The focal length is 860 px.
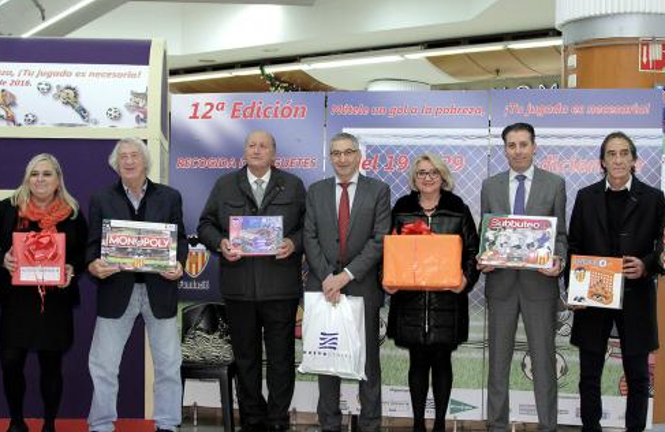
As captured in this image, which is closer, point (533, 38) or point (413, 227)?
point (413, 227)

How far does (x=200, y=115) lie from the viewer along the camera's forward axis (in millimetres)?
5527

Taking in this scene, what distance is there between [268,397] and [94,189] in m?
1.64

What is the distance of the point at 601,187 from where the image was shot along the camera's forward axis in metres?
4.70

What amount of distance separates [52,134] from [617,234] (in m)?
3.31

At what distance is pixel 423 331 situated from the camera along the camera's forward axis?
4.63 metres

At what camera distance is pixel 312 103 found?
215 inches

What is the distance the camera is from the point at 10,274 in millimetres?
4544

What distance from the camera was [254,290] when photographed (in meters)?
4.81

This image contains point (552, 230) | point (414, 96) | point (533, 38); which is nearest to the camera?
point (552, 230)

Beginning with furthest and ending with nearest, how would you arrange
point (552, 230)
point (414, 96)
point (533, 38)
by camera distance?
point (533, 38)
point (414, 96)
point (552, 230)

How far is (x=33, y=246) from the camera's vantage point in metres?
4.46

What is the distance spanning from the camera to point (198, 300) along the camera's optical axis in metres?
5.48

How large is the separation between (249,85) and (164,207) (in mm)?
10923

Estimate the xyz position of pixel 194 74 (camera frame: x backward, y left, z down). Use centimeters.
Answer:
(-1458, 233, -239)

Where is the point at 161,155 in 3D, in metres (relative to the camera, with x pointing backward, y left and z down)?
(-5.37, 1.06, -0.38)

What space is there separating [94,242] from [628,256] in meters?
2.86

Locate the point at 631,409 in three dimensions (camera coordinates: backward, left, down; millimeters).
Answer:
(-4668, -1622, 1049)

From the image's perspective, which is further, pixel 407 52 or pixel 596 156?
pixel 407 52

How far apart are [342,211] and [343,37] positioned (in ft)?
24.6

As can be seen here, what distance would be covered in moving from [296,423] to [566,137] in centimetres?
244

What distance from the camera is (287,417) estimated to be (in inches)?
197

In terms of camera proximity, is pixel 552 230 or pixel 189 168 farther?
pixel 189 168
